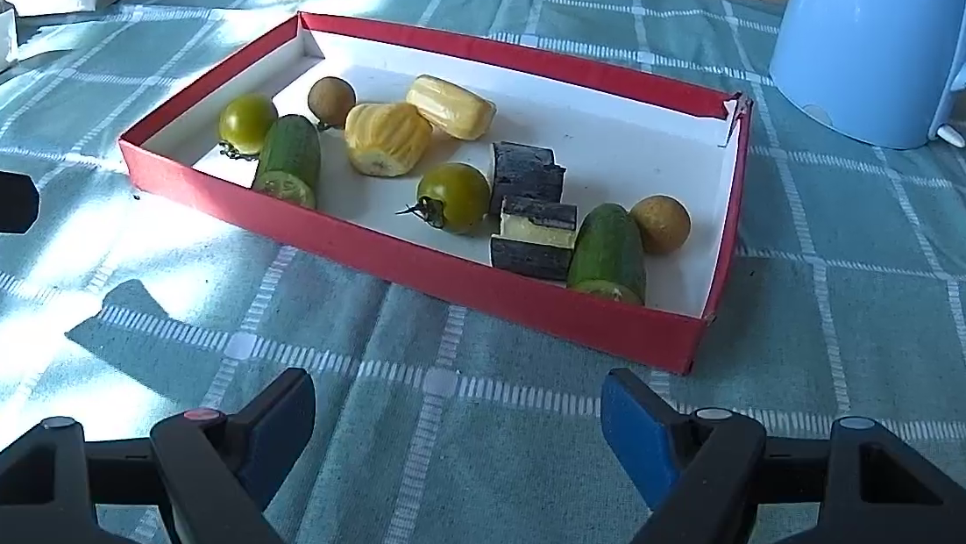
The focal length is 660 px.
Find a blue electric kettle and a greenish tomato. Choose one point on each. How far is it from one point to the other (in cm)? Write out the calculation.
Blue electric kettle: at (881, 17), depth ≈ 37.0 cm
Greenish tomato: at (247, 116), depth ≈ 35.4 cm
Offset in the image plane ≈ 41.9 cm
Depth offset = 37.0 - 35.4 = 1.6 cm
Straight-line distance = √(offset in the image plane² + depth offset²) = √(41.9² + 1.6²) = 41.9 cm
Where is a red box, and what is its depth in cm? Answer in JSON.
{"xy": [584, 108], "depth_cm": 40.6}
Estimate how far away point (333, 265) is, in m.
0.31
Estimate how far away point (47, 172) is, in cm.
36.1
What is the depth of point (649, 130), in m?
0.39
